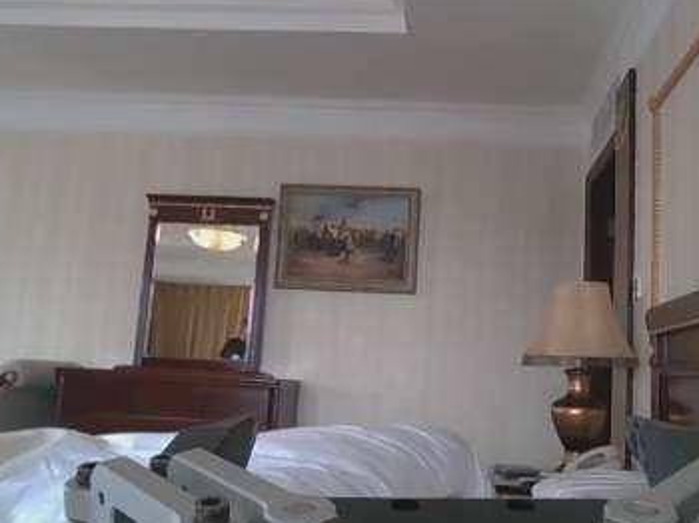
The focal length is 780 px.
Check whether point (x=306, y=434) lies at a greater depth than point (x=82, y=314). Format: JSON
Answer: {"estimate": false}
I'd like the distance from the camera to point (x=442, y=216). Use m. Format: JSON
Answer: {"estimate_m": 4.47}
Determine the distance from point (x=0, y=174) to point (x=306, y=434). Use m. Format: JSON
Answer: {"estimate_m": 3.76}
Tell me which of point (x=566, y=94) and point (x=660, y=320) is more distant from the lens. Format: JSON
Answer: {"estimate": "point (x=566, y=94)"}
Check which of point (x=0, y=174) and point (x=224, y=58) is farther from the camera. Format: JSON
Answer: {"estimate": "point (x=0, y=174)"}
Give me the direct distance from point (x=660, y=320) to point (x=82, y=314). Use m. Format: JSON
Answer: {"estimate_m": 3.38}
